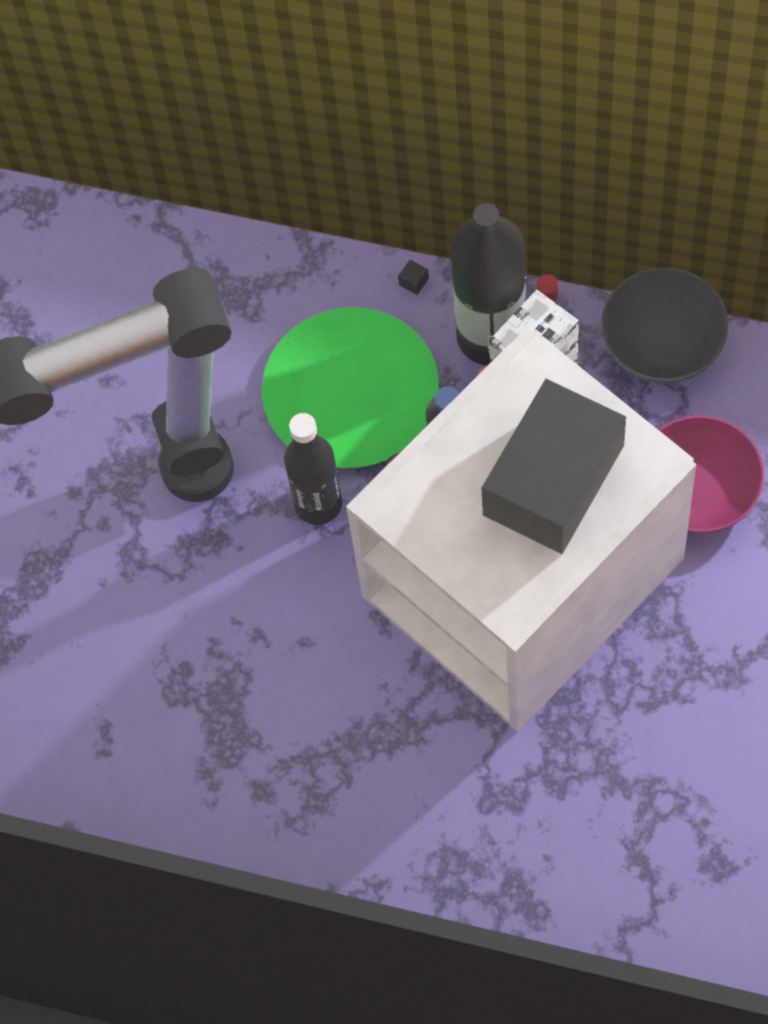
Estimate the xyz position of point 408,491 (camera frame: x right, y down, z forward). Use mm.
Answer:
(27, -23, 2972)

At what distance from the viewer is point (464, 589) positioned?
9.591 ft

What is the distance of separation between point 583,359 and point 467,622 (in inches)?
17.90

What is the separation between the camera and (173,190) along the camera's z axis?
4054 millimetres

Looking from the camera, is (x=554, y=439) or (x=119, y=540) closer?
(x=554, y=439)

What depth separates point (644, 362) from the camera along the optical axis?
3.33 m

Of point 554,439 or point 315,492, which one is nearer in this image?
point 554,439

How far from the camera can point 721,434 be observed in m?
3.26

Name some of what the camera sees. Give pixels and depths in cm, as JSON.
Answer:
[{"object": "box", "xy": [553, 466], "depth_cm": 288.7}, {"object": "plate", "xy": [352, 383], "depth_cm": 333.9}]

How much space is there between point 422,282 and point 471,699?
1.824 ft

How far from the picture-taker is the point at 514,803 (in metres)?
3.12

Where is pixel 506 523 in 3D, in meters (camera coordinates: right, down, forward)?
(0.135, 0.013, 2.938)

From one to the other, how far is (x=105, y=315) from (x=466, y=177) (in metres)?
0.65

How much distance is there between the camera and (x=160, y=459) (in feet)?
10.77

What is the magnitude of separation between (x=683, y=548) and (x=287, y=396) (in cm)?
53.4

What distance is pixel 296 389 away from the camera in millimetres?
3339

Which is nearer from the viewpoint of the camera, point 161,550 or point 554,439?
point 554,439

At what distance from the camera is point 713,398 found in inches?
130.26
